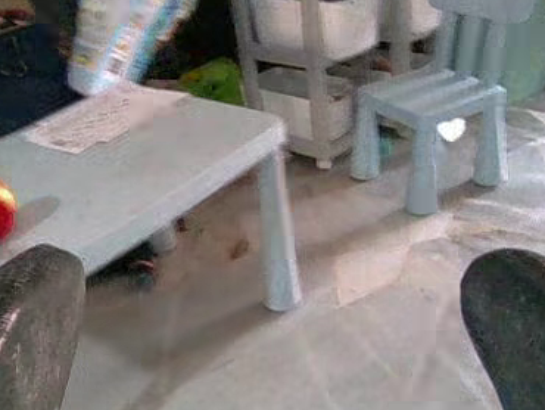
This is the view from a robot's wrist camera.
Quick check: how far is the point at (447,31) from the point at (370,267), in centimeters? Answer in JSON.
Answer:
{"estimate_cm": 70.3}
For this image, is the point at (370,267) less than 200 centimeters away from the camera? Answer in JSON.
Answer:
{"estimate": true}
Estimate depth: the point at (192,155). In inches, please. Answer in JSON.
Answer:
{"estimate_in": 39.7}
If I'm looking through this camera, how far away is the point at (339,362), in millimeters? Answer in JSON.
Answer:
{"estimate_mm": 1170}
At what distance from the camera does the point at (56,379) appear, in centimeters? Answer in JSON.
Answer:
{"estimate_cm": 8.5}
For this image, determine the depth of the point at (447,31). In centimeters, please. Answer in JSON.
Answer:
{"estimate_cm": 166.5}
